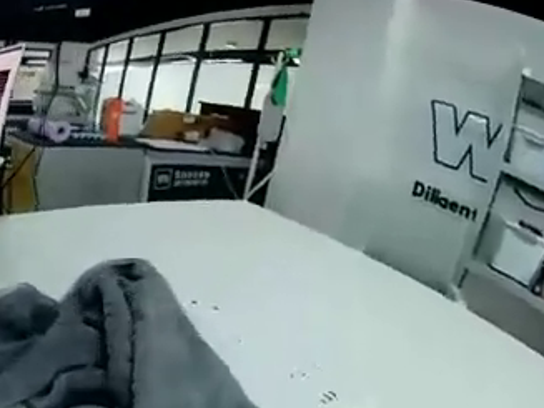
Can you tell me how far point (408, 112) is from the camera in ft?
7.619

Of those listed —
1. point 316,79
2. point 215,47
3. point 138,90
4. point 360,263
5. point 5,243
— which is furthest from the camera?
point 138,90

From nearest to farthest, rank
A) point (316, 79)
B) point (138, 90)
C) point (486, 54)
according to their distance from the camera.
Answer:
point (486, 54) < point (316, 79) < point (138, 90)

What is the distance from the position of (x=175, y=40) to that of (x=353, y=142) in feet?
11.343

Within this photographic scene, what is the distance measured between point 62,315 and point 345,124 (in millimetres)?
2524

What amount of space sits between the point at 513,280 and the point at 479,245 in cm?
37.0

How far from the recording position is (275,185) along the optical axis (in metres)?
2.879

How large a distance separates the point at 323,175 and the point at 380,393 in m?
2.345

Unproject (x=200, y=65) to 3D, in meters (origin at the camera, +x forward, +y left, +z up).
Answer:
(4.320, 0.869, 1.858)

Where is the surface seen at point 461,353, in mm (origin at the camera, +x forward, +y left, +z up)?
(517, -346, -241)

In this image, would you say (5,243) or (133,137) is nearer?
(5,243)

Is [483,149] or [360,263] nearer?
[360,263]

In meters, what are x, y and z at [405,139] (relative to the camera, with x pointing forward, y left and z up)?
(2.336, -0.932, 0.491)

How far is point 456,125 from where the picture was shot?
212.9 centimetres

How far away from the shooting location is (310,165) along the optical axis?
8.914 ft

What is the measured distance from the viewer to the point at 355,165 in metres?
2.525

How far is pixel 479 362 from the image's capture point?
1.648ft

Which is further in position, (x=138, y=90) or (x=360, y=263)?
(x=138, y=90)

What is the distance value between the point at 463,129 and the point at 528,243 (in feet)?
2.992

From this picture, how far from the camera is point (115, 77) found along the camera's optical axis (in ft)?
18.123

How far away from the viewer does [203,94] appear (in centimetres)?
425.9

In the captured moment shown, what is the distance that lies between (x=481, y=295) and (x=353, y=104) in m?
1.596

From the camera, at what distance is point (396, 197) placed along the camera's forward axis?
2.339 m
